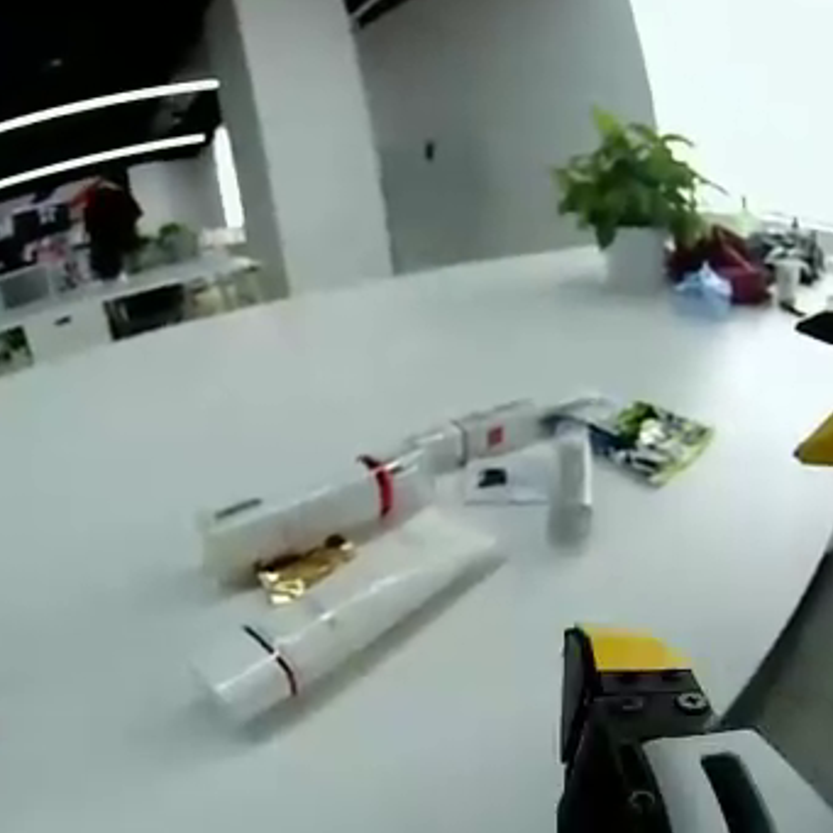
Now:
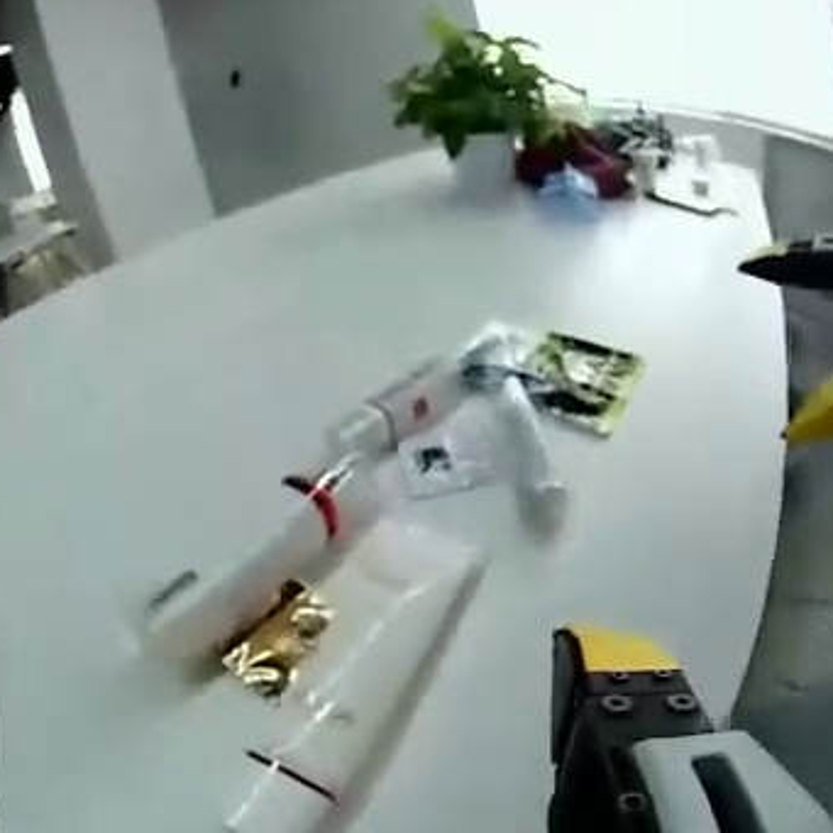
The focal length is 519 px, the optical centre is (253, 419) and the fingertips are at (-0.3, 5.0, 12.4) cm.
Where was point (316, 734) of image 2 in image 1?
[305, 626]
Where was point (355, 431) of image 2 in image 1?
[432, 439]
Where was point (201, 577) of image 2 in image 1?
[264, 504]
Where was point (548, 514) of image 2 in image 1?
[573, 528]
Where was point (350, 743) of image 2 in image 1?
[328, 643]
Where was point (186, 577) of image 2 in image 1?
[252, 502]
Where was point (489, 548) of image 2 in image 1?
[513, 545]
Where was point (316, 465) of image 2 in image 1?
[388, 454]
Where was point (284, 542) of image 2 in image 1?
[340, 498]
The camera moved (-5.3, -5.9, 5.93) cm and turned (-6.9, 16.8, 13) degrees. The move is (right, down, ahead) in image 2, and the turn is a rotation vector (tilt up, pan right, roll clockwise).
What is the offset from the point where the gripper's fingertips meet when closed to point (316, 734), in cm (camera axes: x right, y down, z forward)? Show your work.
Match in image 1: (305, 626)
Lens distortion: too large to triangulate
Depth by eye ≈ 18.4 cm
Right of the camera ≈ 2.6 cm
Down from the camera ≈ 12.9 cm
From the fingertips = (right, down, depth) - fingertips = (2.6, 12.9, 18.4) - (-0.3, 5.0, 12.4) = (2.9, 7.9, 6.0) cm
Would closing now pinch that exact spot? no
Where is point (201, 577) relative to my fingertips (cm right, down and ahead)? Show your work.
Match in image 1: (264, 504)
Lens distortion: small
Without the rotation = (264, 504) rotated by (6.9, -16.8, -13) degrees = (123, 455)
Parallax in y = 455 - 577 = -122 px
Pixels from centre = 455 - 419 = 36 px
Depth = (focal length × move down - pixels from centre × move ahead) / parallax = (519 × (-5.9) - 36 × 5.93) / (-122) = (-3062.1 - 213.48) / (-122) = -3275.58 / (-122) = 26.8 cm
Right of the camera ≈ -2.8 cm
Down from the camera ≈ 8.5 cm
From the fingertips = (right, down, depth) - fingertips = (-2.8, 8.5, 26.8) - (-0.3, 5.0, 12.4) = (-2.5, 3.5, 14.4) cm
Would closing now pinch that exact spot? no
